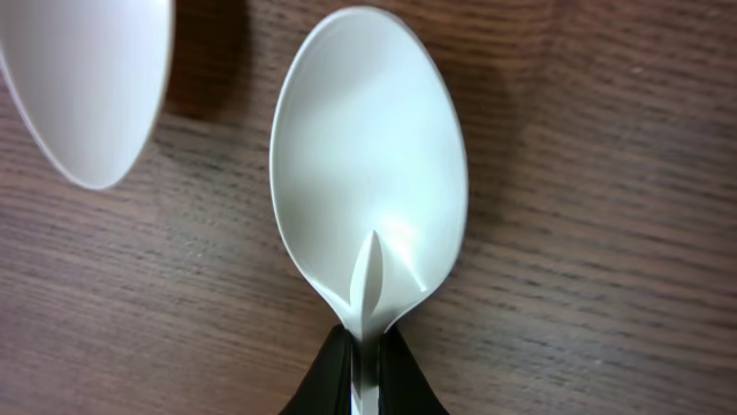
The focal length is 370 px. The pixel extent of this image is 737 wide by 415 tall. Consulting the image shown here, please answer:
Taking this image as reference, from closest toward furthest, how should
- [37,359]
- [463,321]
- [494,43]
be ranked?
[494,43], [463,321], [37,359]

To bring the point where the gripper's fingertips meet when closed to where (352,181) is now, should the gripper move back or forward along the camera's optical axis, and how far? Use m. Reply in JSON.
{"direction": "back", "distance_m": 0.020}

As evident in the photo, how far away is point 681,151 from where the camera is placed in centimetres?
6.9

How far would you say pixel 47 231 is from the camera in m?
0.098

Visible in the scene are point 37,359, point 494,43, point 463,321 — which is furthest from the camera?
point 37,359

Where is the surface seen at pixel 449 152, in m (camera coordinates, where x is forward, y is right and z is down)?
(0.069, 0.016, -0.010)

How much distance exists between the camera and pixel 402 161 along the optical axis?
71 mm

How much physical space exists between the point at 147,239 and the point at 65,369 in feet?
0.213

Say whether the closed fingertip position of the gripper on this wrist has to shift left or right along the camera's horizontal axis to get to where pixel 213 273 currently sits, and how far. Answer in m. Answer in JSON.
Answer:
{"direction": "left", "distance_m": 0.039}

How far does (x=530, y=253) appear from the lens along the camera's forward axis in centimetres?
8.1

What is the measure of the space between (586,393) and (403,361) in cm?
5.6

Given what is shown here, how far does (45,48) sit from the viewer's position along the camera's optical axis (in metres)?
0.066

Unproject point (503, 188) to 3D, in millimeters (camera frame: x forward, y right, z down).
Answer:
(77, 29, -4)

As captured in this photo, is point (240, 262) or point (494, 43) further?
point (240, 262)

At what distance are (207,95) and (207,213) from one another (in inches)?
1.09

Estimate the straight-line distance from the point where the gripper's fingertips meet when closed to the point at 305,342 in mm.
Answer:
17

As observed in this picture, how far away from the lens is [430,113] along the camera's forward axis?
66 mm

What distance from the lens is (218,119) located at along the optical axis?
3.15 inches

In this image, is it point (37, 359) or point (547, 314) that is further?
point (37, 359)

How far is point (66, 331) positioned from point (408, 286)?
0.352 ft

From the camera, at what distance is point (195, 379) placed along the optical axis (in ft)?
0.367

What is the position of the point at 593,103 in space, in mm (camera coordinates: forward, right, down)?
(69, 42, -19)

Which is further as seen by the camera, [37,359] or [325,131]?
[37,359]

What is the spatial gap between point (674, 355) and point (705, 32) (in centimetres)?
6.9

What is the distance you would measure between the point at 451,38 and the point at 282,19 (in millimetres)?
32

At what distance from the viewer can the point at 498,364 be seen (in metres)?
0.094

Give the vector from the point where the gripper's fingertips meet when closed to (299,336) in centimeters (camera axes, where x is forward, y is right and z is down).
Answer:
(0.5, -1.7, 0.0)
